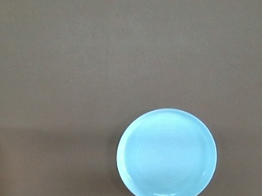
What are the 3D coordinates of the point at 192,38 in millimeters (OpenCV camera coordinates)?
(110, -106, 565)

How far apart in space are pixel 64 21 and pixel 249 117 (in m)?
0.38

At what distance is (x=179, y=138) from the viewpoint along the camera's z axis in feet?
1.87

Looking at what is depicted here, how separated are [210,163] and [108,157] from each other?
0.626ft

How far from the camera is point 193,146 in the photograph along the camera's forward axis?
1.870 feet

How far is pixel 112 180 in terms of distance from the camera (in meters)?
0.58

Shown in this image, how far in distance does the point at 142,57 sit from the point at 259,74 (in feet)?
0.71

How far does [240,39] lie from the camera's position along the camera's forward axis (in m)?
0.56

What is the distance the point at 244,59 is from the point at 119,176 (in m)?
0.32

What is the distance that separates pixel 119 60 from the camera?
56.7cm

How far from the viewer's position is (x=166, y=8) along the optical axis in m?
0.56

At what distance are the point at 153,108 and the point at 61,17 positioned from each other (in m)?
0.23

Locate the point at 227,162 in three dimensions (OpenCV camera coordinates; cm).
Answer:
(18.3, 12.3, 57.5)

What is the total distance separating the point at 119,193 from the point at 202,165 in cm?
16.8

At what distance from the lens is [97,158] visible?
0.57 metres

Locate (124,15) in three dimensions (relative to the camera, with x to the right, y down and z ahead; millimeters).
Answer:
(-12, -146, 563)

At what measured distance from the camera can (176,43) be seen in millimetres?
565

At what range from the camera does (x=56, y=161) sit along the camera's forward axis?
1.889 feet
